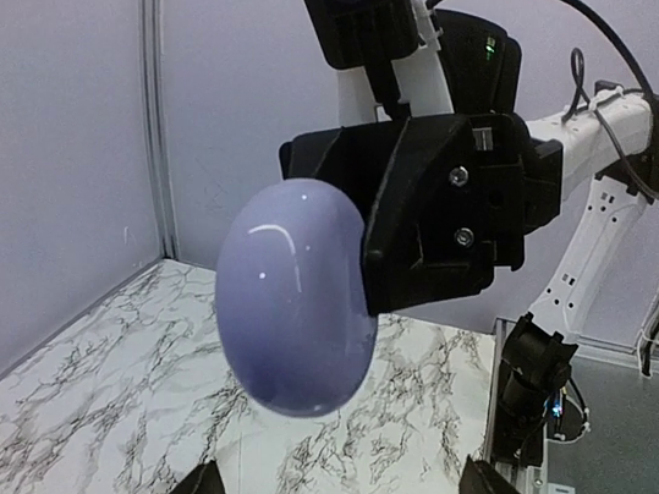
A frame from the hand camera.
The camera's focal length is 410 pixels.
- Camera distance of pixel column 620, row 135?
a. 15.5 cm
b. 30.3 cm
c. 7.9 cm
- b.
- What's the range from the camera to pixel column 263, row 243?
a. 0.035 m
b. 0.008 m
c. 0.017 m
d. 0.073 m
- d.
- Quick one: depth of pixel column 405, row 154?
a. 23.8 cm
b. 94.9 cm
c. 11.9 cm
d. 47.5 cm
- c.
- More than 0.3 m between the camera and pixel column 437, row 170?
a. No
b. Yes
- a.
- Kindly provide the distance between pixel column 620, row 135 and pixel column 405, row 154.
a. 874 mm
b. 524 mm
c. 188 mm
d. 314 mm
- d.
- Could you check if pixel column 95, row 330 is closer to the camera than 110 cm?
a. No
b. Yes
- b.
